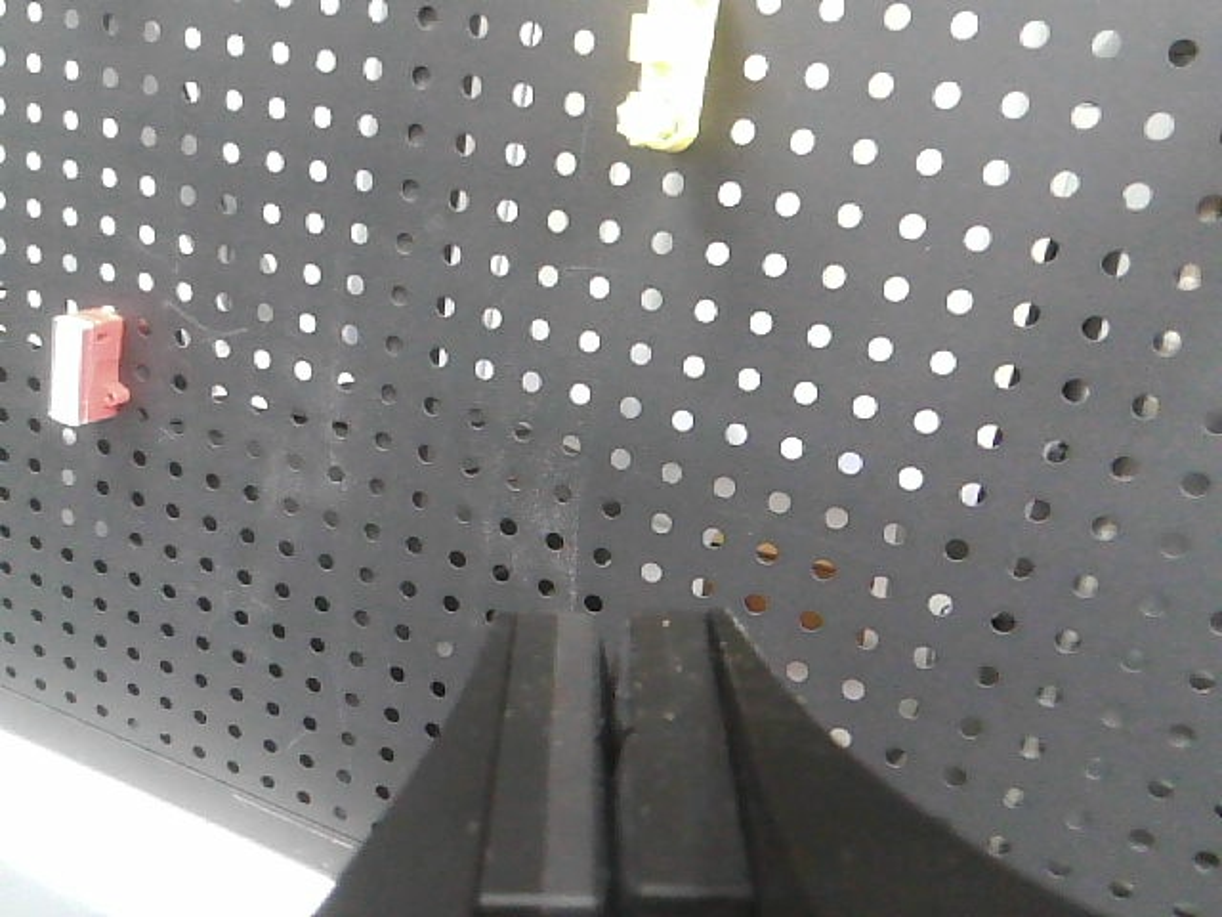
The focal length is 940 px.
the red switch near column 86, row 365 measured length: 39 mm
